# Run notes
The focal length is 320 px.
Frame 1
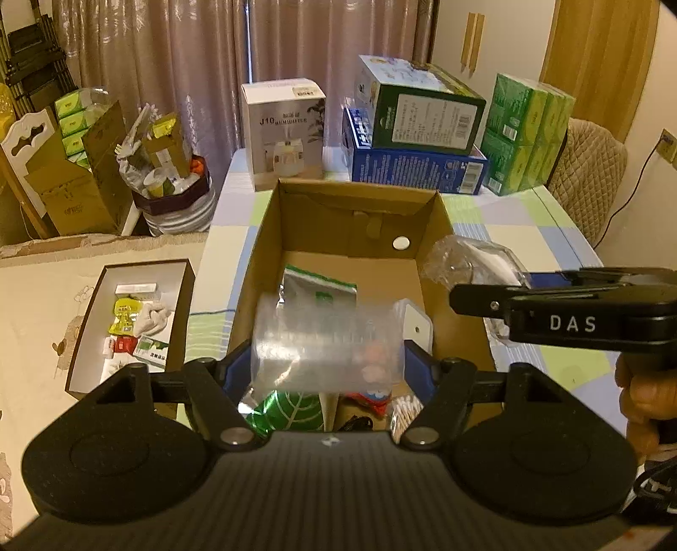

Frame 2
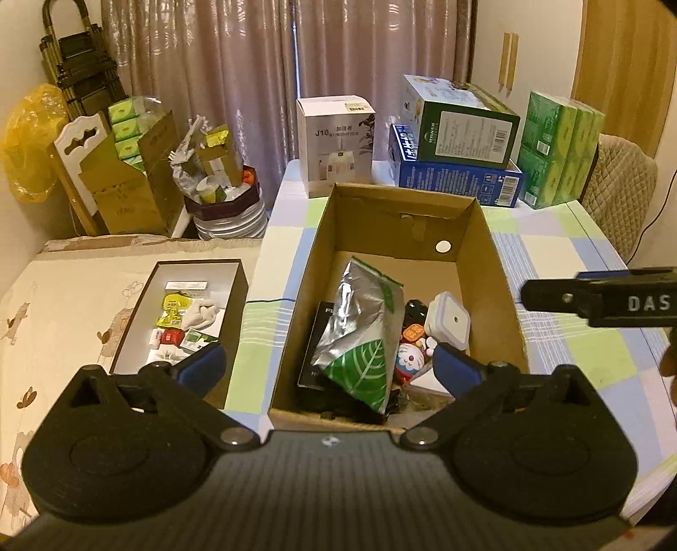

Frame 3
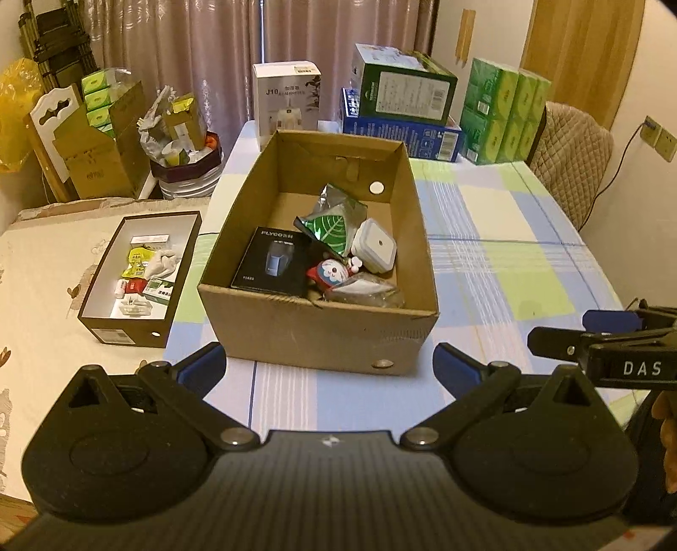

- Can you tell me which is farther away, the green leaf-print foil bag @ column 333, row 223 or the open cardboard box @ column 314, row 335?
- Between the green leaf-print foil bag @ column 333, row 223 and the open cardboard box @ column 314, row 335, the greater distance from the camera belongs to the green leaf-print foil bag.
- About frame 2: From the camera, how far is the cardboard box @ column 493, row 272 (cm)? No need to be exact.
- The cardboard box @ column 493, row 272 appears at a camera distance of 33 cm.
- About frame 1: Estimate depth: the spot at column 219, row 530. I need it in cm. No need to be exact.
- The distance from the camera to the spot at column 219, row 530 comes out to 3 cm.
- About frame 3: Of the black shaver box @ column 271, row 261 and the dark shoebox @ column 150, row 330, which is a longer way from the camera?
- Between the black shaver box @ column 271, row 261 and the dark shoebox @ column 150, row 330, the one lying at greater depth is the dark shoebox.
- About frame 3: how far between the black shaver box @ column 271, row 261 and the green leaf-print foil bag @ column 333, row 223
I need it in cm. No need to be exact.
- The real-world distance between the black shaver box @ column 271, row 261 and the green leaf-print foil bag @ column 333, row 223 is approximately 10 cm.
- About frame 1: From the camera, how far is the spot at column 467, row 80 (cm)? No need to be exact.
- From the lens, the spot at column 467, row 80 is about 93 cm away.
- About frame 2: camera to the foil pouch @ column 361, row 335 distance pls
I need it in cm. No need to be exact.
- The distance between the lens and the foil pouch @ column 361, row 335 is 29 cm.
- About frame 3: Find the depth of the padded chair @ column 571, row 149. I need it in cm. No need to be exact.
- The estimated depth of the padded chair @ column 571, row 149 from the camera is 76 cm.
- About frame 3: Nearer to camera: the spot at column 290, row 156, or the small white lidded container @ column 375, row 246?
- Between the spot at column 290, row 156 and the small white lidded container @ column 375, row 246, the lens is nearest to the small white lidded container @ column 375, row 246.
